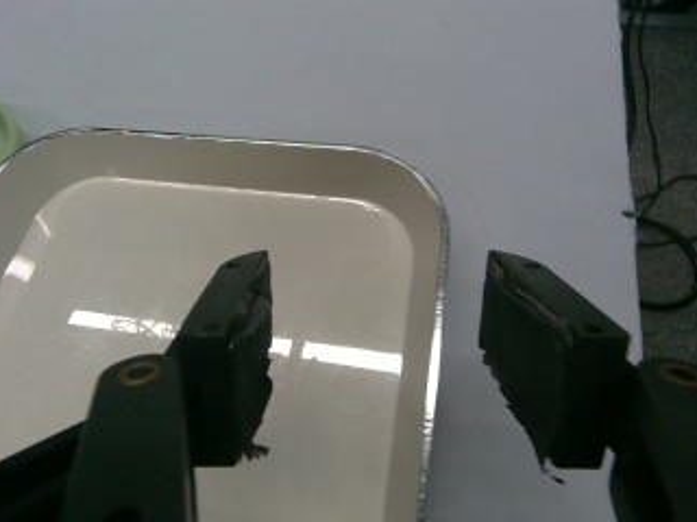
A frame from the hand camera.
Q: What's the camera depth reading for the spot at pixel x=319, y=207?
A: 0.159 metres
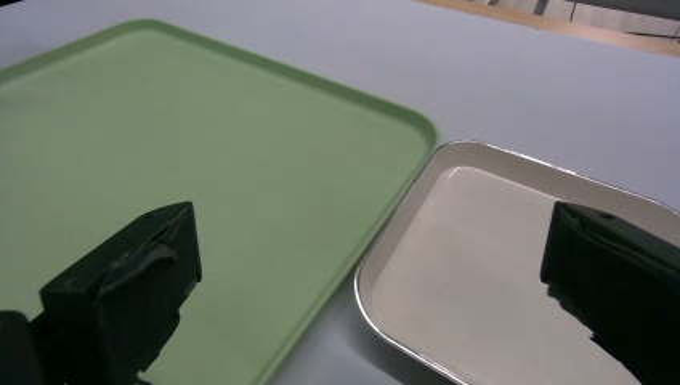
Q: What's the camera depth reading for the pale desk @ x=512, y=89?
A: 0.314 metres
